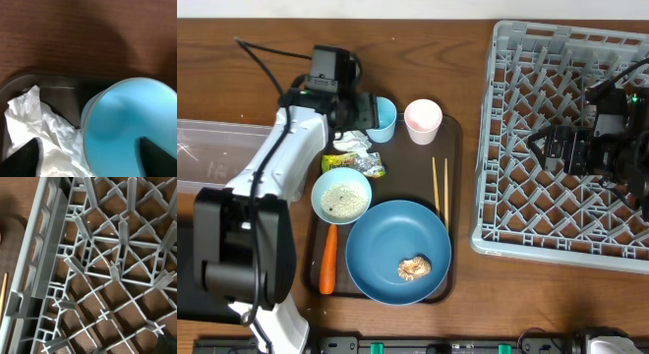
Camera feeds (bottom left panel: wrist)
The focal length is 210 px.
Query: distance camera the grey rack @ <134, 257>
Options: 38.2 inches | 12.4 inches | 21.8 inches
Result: 12.4 inches
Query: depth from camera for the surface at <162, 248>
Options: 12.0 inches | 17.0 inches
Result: 12.0 inches
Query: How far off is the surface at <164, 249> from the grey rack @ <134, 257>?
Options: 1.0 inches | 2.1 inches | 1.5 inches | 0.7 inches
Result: 1.5 inches
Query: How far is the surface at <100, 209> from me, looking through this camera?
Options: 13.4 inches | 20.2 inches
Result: 13.4 inches
